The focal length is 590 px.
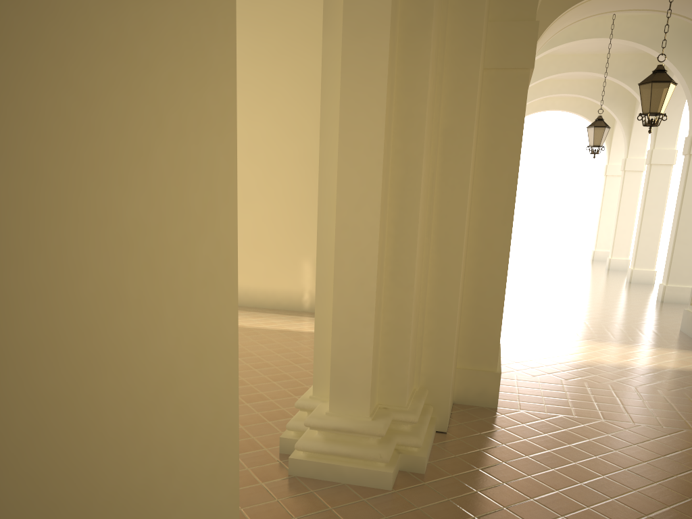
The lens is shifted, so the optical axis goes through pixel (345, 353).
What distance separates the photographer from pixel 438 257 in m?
5.58

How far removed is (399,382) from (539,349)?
5201 mm

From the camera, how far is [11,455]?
34cm

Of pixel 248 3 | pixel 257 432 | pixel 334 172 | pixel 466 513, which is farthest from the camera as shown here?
pixel 248 3

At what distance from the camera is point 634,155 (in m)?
21.1

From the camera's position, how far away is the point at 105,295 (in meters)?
0.41

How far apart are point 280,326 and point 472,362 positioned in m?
4.60

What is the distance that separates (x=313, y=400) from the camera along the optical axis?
17.5 ft

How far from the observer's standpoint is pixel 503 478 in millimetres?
5057

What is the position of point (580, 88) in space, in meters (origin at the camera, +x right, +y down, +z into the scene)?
(8.33, -9.43, 21.06)

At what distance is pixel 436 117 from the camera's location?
5.09 m

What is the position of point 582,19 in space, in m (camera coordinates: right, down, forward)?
(4.24, -6.00, 10.64)

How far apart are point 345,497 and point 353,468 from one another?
0.88 feet

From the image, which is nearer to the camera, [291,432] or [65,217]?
[65,217]

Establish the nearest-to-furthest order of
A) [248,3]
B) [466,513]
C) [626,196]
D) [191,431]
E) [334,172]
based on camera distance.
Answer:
[191,431]
[466,513]
[334,172]
[248,3]
[626,196]

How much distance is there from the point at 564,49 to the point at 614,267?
841 centimetres

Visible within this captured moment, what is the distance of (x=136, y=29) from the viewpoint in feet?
1.36

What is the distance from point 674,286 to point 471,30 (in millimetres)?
12185

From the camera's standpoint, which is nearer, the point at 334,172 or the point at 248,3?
the point at 334,172

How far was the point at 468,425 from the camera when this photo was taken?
20.4ft

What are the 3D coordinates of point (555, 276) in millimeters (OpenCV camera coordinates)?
(6913, -2574, 19561)

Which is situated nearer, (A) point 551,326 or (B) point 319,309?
(B) point 319,309

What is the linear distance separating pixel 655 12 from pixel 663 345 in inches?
231
